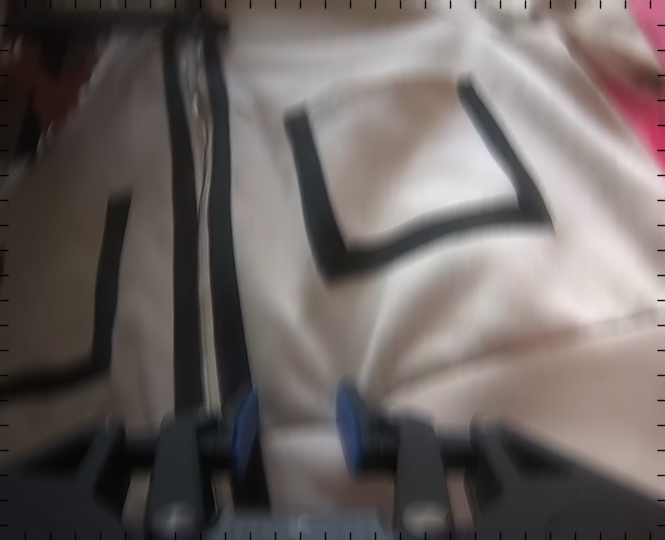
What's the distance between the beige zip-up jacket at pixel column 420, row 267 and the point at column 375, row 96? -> ~0.124m
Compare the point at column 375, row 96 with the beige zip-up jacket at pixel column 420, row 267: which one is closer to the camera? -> The beige zip-up jacket at pixel column 420, row 267
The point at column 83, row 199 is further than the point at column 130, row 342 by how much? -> ~0.062m
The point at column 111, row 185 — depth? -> ~0.255m
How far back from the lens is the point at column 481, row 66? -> ~0.242m
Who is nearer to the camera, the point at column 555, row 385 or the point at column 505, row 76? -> The point at column 555, row 385
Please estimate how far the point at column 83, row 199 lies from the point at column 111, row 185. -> ~0.024m
